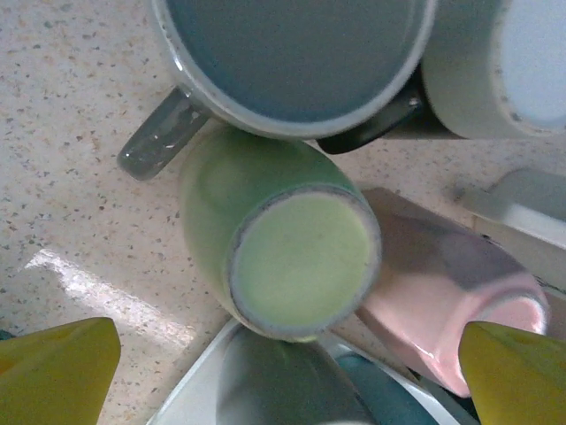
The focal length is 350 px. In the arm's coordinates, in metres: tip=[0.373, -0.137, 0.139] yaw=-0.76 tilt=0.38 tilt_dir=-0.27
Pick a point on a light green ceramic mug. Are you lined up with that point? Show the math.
Light green ceramic mug: at (296, 257)
Spot straight below the gripper: (264, 295)
Gap right in the image ≈ 0.011 m
Gap up in the image ≈ 0.013 m
Image right, in the arm's axes = (cos(yaw), sin(yaw)) = (cos(-0.76), sin(-0.76)) = (0.725, -0.689)
Image up, in the arm's axes = (-sin(yaw), cos(yaw)) = (0.689, 0.725)
Move = gap right * image right + gap up * image up = 0.011 * (0.725, -0.689) + 0.013 * (0.689, 0.725) = (0.017, 0.002) m
New position = tip + move = (0.373, -0.137) + (0.017, 0.002) = (0.390, -0.135) m
Distance to move = sqrt(0.017^2 + 0.002^2) = 0.017 m
Lined up (within 0.02 m)? 0.017 < 0.02, so yes
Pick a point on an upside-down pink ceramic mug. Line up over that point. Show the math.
Upside-down pink ceramic mug: at (442, 301)
Spot straight below the gripper: (264, 295)
Gap right in the image ≈ 0.075 m
Gap up in the image ≈ -0.017 m
Image right, in the arm's axes = (cos(yaw), sin(yaw)) = (cos(-0.76), sin(-0.76)) = (0.725, -0.689)
Image up, in the arm's axes = (-sin(yaw), cos(yaw)) = (0.689, 0.725)
Move = gap right * image right + gap up * image up = 0.075 * (0.725, -0.689) + (-0.017) * (0.689, 0.725) = (0.043, -0.064) m
New position = tip + move = (0.373, -0.137) + (0.043, -0.064) = (0.416, -0.201) m
Distance to move = sqrt(0.043^2 + (-0.064)^2) = 0.077 m
Lined up before the move (within 0.02 m)? 0.077 >= 0.02, so no
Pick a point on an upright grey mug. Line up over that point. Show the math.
Upright grey mug: at (293, 53)
Spot straight below the gripper: (264, 295)
Gap right in the image ≈ 0.007 m
Gap up in the image ≈ 0.074 m
Image right, in the arm's axes = (cos(yaw), sin(yaw)) = (cos(-0.76), sin(-0.76)) = (0.725, -0.689)
Image up, in the arm's axes = (-sin(yaw), cos(yaw)) = (0.689, 0.725)
Move = gap right * image right + gap up * image up = 0.007 * (0.725, -0.689) + 0.074 * (0.689, 0.725) = (0.056, 0.049) m
New position = tip + move = (0.373, -0.137) + (0.056, 0.049) = (0.429, -0.088) m
Distance to move = sqrt(0.056^2 + 0.049^2) = 0.074 m
Lined up before the move (within 0.02 m)? 0.074 >= 0.02, so no
